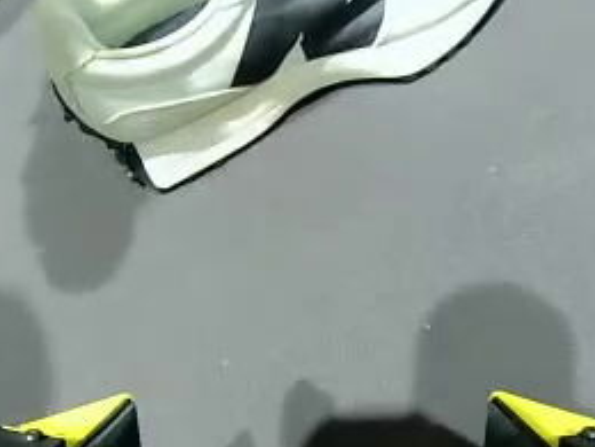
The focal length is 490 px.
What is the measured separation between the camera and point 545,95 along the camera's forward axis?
242mm

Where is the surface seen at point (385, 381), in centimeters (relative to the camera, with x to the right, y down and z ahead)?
(4.0, 7.2, 20.9)

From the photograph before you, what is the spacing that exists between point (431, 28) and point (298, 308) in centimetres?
16.6

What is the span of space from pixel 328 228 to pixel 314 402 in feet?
0.28

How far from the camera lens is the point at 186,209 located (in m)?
0.27

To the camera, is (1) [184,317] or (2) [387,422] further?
(1) [184,317]

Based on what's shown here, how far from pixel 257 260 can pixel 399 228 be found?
0.07 m

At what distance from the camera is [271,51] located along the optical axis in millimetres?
223

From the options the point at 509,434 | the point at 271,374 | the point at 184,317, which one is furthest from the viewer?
the point at 184,317

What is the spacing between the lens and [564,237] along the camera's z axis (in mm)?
212

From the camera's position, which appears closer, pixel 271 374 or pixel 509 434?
pixel 509 434

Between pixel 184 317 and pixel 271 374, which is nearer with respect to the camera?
pixel 271 374

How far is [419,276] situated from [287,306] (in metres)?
0.07

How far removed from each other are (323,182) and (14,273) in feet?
0.69

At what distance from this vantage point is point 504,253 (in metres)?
0.22

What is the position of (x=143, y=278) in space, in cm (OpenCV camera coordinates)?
(-8.6, 3.0, 25.8)

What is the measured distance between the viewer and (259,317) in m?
0.23

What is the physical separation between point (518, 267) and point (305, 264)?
4.11 inches

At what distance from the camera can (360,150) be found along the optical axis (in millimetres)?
256

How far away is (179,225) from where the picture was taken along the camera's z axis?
10.42 inches

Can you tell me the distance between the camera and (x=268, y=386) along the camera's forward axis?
221 mm

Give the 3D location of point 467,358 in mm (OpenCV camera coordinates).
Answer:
(77, 61, 204)

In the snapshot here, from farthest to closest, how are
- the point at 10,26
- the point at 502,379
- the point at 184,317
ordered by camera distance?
the point at 10,26
the point at 184,317
the point at 502,379
